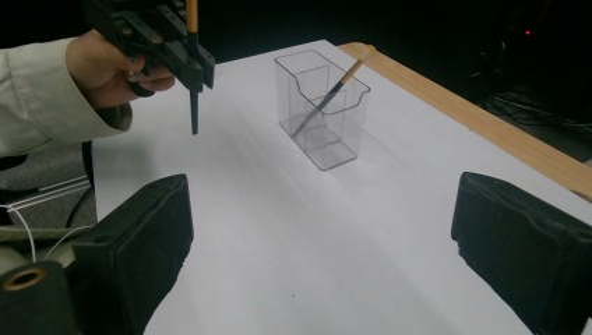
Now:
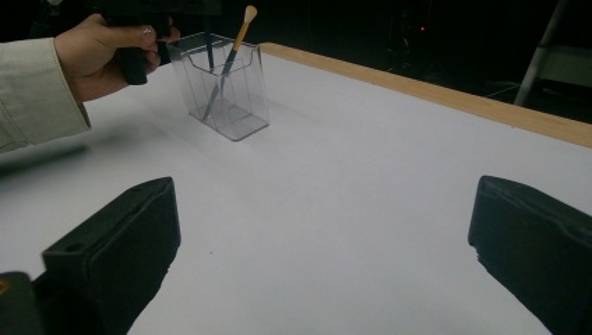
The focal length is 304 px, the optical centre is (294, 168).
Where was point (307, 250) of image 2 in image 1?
[382, 319]
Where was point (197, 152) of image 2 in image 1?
[284, 174]
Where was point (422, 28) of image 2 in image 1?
[527, 32]
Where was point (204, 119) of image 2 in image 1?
[294, 135]
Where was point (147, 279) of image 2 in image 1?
on the gripper
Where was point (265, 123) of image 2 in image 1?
[354, 155]
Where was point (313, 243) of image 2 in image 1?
[388, 313]
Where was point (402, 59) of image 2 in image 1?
[493, 64]
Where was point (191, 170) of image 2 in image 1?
[278, 195]
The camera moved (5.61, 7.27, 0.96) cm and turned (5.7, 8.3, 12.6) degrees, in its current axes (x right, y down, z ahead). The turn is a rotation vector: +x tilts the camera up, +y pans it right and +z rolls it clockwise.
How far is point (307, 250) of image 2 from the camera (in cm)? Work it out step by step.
In image 1: (382, 319)
Lens distortion: small
Corrected for the turn = (382, 319) rotated by (-5.7, -8.3, -12.6) degrees = (374, 333)
Parallax in y = 333 − 250 = 83 px
Pixels from centre = 333 − 168 = 165 px
Depth = (focal length × move down − pixels from centre × move ahead) / parallax = (304 × 7.27 − 165 × 0.96) / 83 = (2210.08 − 158.4) / 83 = 2051.68 / 83 = 24.7 cm
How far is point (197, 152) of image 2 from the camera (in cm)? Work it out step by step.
In image 1: (284, 174)
Lens distortion: small
Corrected for the turn = (284, 174) rotated by (-5.7, -8.3, -12.6) degrees = (244, 212)
Parallax in y = 212 − 152 = 60 px
Pixels from centre = 212 − 168 = 44 px
Depth = (focal length × move down − pixels from centre × move ahead) / parallax = (304 × 7.27 − 44 × 0.96) / 60 = (2210.08 − 42.24) / 60 = 2167.84 / 60 = 36.1 cm
